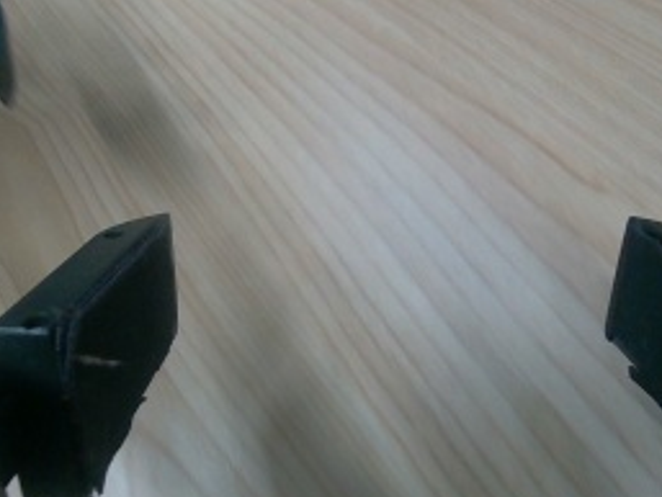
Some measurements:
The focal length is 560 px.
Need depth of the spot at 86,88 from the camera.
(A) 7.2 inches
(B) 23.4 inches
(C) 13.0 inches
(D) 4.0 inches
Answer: (A) 7.2 inches
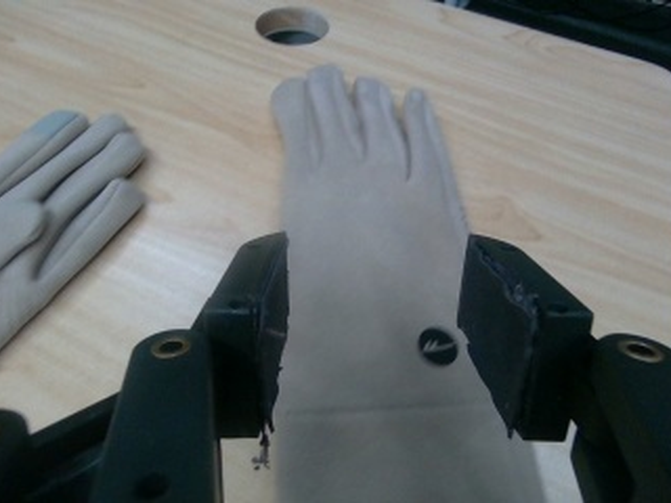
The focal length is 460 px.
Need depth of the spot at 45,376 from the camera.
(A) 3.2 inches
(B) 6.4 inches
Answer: (B) 6.4 inches
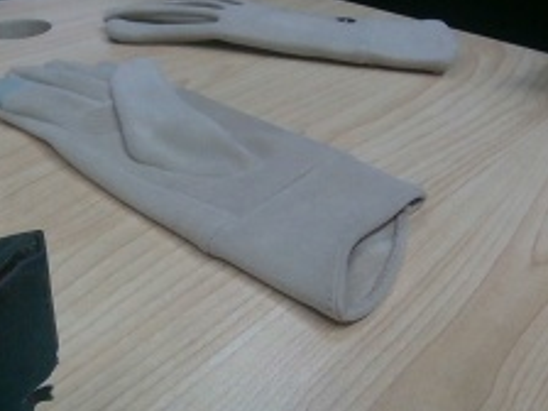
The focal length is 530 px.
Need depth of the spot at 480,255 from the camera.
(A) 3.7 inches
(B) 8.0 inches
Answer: (B) 8.0 inches
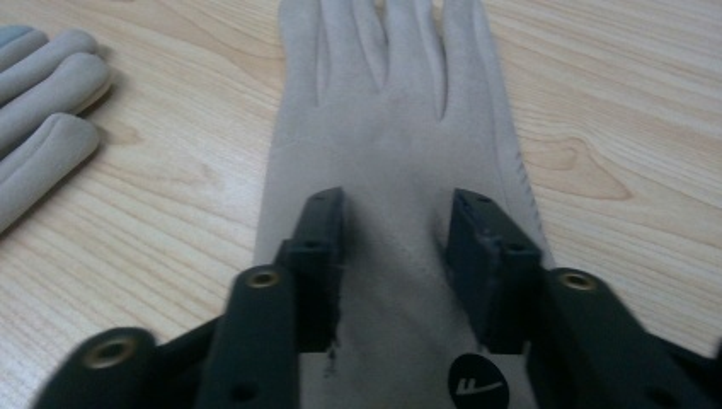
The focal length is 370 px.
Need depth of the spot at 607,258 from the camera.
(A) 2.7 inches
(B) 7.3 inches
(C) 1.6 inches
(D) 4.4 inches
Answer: (D) 4.4 inches
